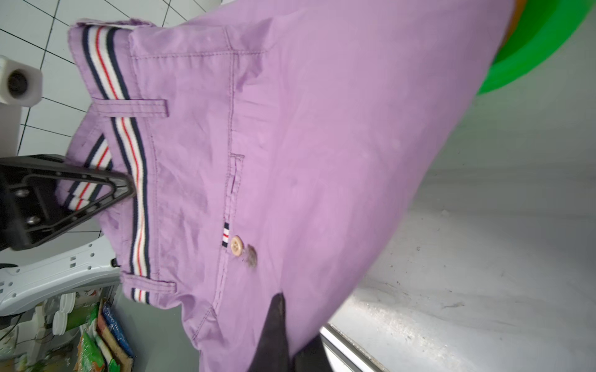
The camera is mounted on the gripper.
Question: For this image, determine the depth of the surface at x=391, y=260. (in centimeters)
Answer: 25.9 centimeters

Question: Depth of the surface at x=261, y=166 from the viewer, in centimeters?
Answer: 15.3 centimeters

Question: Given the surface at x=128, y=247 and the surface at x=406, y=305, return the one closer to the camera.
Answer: the surface at x=128, y=247

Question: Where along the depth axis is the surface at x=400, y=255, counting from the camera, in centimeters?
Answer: 25.4 centimeters

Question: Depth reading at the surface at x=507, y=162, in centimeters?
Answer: 21.7 centimeters

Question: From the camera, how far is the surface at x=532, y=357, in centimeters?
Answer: 18.7 centimeters

